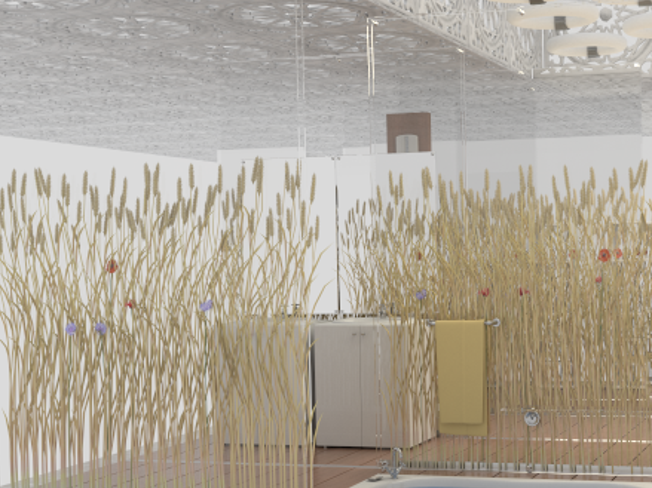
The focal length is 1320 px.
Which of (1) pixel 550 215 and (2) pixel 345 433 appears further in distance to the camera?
(2) pixel 345 433

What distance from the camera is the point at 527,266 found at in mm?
7265

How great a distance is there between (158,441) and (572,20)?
3.16m

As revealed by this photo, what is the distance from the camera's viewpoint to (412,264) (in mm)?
7530

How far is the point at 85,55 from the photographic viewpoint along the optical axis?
6.89 metres

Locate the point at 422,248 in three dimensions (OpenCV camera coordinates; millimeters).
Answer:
(551, 26, 7503)

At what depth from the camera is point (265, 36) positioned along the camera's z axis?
6501mm

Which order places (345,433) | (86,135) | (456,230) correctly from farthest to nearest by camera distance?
(345,433)
(456,230)
(86,135)

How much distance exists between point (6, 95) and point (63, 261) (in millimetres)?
924

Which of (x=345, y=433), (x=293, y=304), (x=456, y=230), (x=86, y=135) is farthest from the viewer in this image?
(x=345, y=433)

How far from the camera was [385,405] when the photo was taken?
24.9 feet

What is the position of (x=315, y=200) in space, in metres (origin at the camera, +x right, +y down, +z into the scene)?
(-0.07, -0.29, 9.10)

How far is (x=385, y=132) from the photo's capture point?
7590 millimetres

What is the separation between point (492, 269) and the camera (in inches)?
289

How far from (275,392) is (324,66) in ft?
10.7

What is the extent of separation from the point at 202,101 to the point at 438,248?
167 centimetres

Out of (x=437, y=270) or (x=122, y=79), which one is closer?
(x=122, y=79)

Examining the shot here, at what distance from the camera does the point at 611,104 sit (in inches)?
279

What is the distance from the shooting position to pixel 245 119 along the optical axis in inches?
258

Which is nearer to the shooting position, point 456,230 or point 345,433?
point 456,230

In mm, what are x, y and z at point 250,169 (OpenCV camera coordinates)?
(-366, -363, 6535)

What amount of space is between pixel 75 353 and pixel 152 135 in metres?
1.20

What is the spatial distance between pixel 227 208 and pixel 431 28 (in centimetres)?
175
